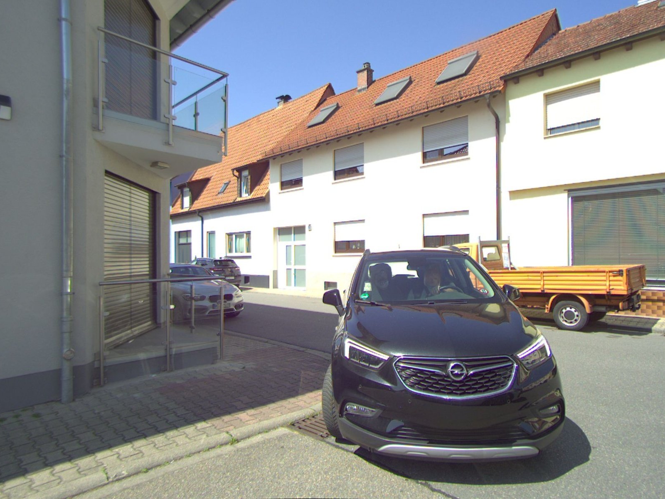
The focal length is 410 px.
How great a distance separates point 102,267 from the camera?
5261 mm

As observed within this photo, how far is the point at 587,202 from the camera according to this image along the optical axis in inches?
449

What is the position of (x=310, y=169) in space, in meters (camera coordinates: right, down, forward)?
(-1.04, -3.47, 18.51)

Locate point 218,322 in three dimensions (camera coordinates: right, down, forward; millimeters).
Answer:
(-2705, 1670, 9554)

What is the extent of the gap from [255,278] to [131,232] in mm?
15201

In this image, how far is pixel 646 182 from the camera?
1044cm

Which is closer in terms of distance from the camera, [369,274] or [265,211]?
[369,274]

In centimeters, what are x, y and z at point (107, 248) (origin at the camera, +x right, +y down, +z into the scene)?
(-296, -2, 524)

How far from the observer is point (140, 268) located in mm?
6374

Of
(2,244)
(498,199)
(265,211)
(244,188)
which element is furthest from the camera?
(244,188)

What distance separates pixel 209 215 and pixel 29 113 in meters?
20.9

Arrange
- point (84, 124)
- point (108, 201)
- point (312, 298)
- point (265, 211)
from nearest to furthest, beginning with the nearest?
1. point (84, 124)
2. point (108, 201)
3. point (312, 298)
4. point (265, 211)

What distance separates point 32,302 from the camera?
13.5ft

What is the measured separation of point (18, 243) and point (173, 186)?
26242mm

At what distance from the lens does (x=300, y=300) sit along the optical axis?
13728mm

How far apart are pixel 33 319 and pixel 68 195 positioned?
1.31 m

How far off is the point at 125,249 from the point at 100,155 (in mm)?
1487

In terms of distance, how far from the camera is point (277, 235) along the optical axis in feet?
67.9

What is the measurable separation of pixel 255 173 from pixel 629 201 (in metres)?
16.4

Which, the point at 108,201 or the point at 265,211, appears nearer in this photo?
the point at 108,201

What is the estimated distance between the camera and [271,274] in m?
20.5

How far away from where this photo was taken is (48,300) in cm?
422
